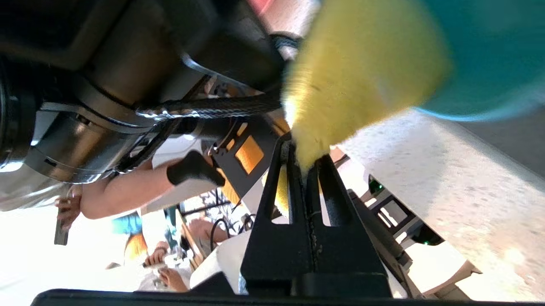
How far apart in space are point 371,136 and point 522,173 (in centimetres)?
13.7

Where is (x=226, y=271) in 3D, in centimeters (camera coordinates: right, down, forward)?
(-4.1, 10.3, 23.6)

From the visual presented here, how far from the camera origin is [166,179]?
1.04 m

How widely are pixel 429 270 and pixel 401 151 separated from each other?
0.90m

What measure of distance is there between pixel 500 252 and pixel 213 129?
0.43m

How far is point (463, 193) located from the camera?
0.26 meters

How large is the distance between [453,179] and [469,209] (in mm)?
31

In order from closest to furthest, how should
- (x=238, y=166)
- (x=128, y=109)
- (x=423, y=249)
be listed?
(x=128, y=109)
(x=238, y=166)
(x=423, y=249)

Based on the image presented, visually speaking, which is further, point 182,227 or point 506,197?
point 182,227

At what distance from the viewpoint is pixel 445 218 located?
278mm

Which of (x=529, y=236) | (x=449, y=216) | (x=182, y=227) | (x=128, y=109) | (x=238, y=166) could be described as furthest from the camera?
(x=182, y=227)

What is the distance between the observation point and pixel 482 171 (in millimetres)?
241

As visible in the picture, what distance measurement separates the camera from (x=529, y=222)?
0.740ft

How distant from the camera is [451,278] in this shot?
92.2 centimetres

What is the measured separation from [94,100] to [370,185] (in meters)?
1.06

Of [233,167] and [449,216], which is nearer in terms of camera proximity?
[449,216]

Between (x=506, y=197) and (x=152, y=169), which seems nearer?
(x=506, y=197)

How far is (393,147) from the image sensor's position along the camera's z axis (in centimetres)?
30.2

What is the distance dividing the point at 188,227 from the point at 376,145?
1.87 meters

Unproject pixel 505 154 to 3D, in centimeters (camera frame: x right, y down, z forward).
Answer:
(20.2, 0.2, 23.5)

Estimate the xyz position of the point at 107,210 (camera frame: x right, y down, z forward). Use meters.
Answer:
(-0.615, 0.214, 1.007)

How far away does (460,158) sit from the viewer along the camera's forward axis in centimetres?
25.2

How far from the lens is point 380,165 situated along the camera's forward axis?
0.32 metres
